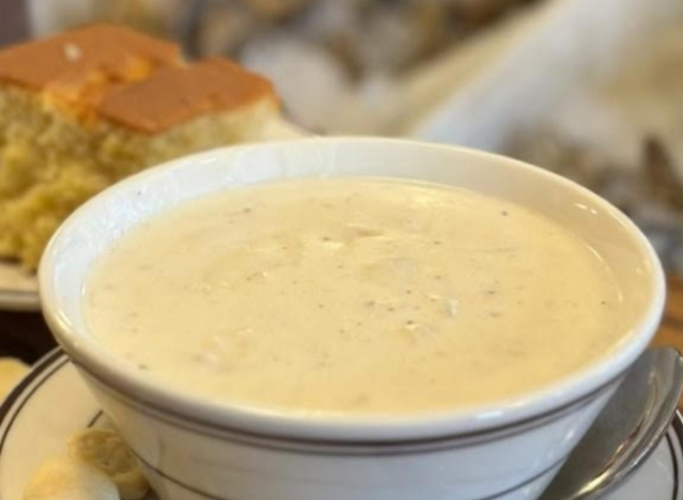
Measured along its longest side, the bowl rim is about 12.3 cm.
The bowl rim is at a depth of 33.1 cm.
